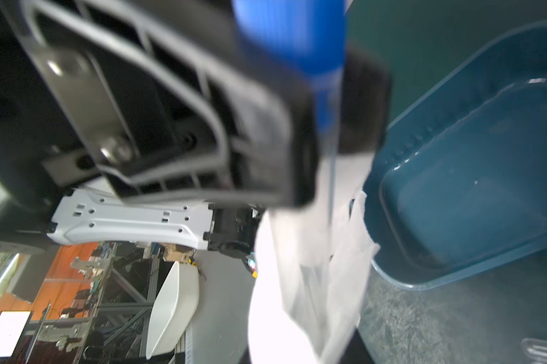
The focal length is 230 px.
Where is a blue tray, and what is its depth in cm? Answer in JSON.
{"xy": [491, 181], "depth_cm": 23.8}
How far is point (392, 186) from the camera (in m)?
0.32
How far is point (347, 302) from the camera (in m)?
0.07
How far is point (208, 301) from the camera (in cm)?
60.8
